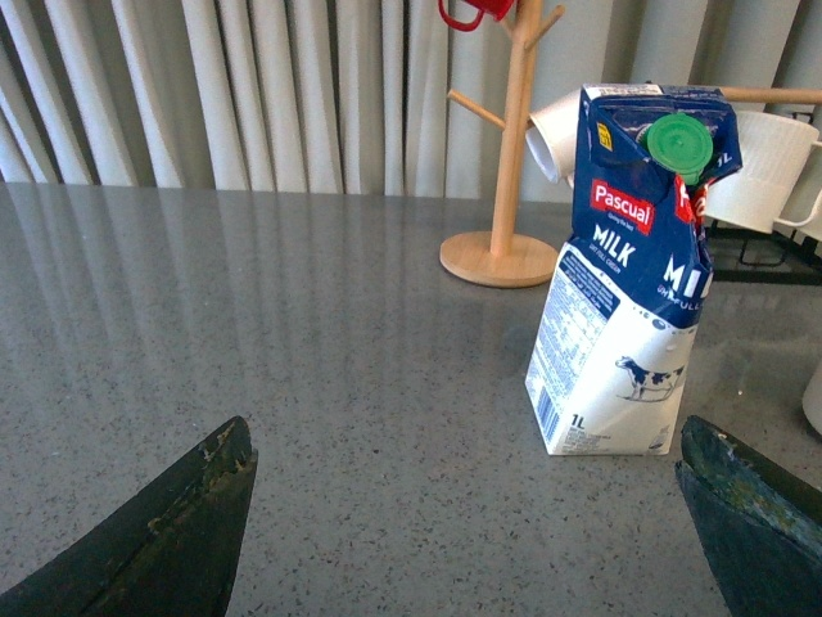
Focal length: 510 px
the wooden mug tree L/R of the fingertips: Right
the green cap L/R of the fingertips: Right
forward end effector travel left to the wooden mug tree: 41 centimeters
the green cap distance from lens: 22 centimeters
